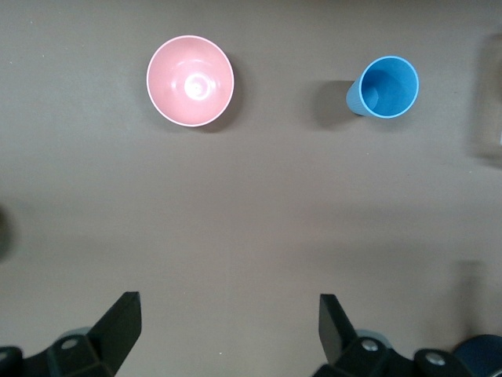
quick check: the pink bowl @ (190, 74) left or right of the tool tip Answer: left
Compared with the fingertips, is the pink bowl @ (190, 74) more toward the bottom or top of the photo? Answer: top
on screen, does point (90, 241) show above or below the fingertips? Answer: above
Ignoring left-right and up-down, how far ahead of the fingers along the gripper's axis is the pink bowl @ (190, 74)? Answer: 37.5 cm
